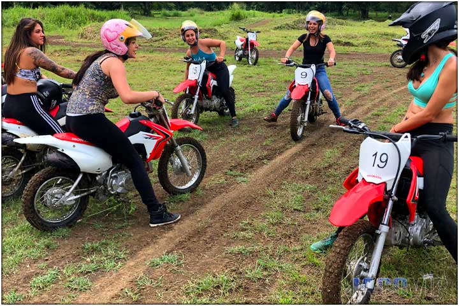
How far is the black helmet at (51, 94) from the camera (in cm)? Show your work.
Endpoints: (47, 78), (47, 110)
Physical size ≈ 36.1 cm
Size in pixels = 110 - 78 = 32 px
Focal length ≈ 430 px
Distance from the camera = focal length * physical size / size in pixels = 430 * 36.1 / 32 = 485.1 cm
